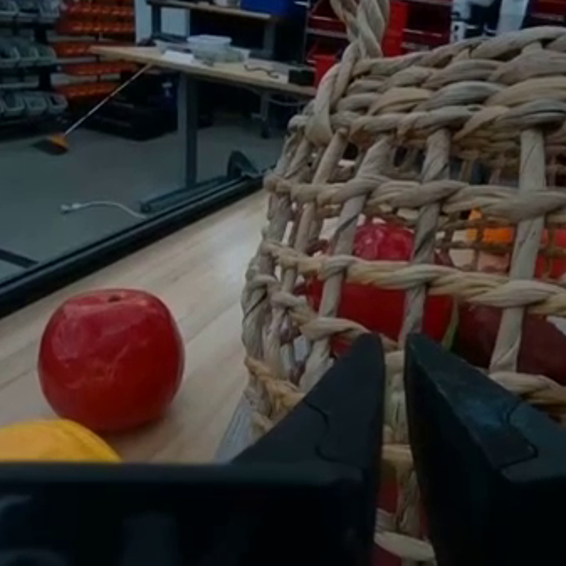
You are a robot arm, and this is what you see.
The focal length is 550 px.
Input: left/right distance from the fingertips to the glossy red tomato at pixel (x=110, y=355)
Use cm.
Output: left: 14.3 cm
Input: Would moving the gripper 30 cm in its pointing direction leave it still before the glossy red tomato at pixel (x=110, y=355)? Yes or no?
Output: no
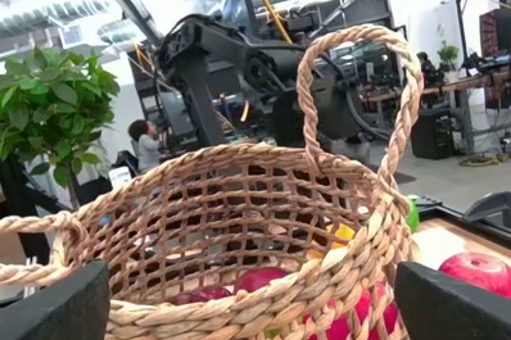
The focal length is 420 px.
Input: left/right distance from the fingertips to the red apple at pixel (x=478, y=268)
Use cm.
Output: right: 23.6 cm
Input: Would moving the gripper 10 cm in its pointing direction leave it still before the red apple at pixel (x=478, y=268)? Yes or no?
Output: yes
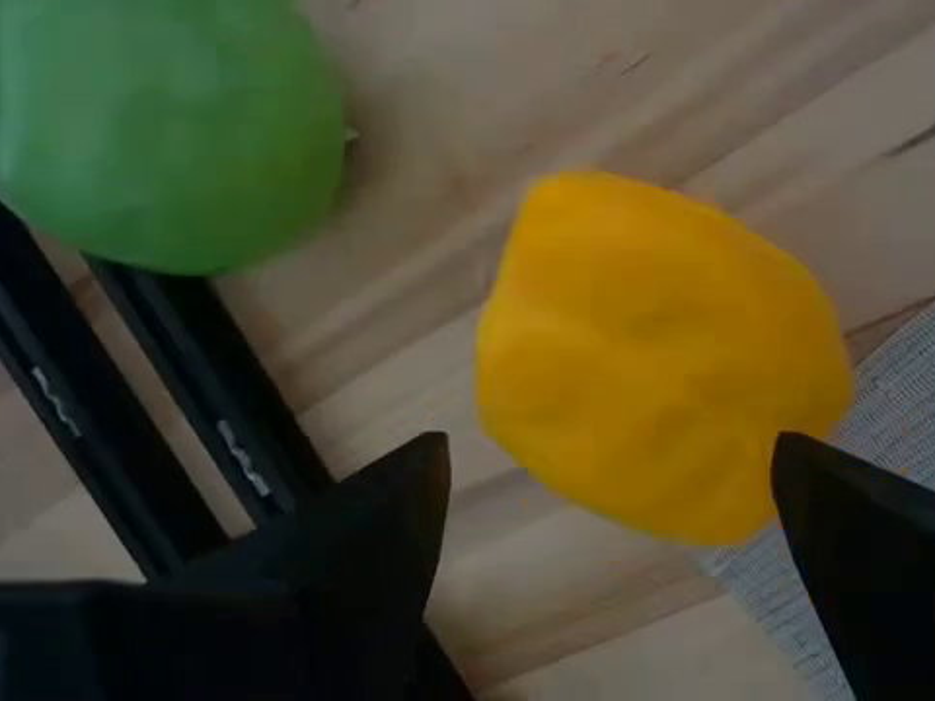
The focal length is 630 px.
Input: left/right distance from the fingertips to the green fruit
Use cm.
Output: left: 10.4 cm
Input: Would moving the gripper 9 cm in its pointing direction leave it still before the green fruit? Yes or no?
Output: no
